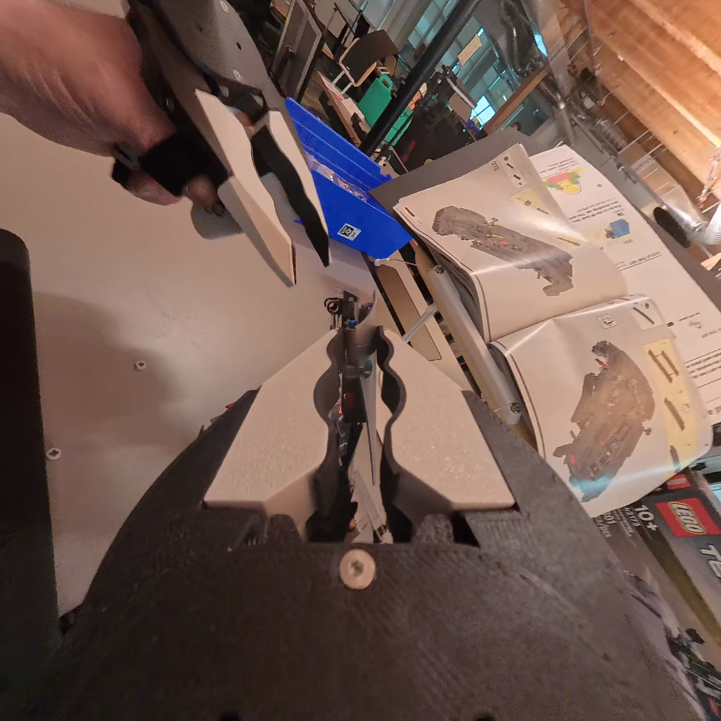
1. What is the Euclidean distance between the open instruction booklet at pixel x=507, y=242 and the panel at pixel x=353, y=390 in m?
0.344 m
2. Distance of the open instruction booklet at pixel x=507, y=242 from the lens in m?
0.382 m
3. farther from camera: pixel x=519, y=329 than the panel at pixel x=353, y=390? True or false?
true
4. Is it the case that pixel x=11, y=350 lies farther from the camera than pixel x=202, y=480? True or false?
true
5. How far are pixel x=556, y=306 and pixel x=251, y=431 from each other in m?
0.385 m
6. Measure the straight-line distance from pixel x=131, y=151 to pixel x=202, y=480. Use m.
0.216 m
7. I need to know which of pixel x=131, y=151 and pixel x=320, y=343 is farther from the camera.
pixel x=131, y=151
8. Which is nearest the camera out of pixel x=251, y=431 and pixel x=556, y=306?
pixel x=251, y=431
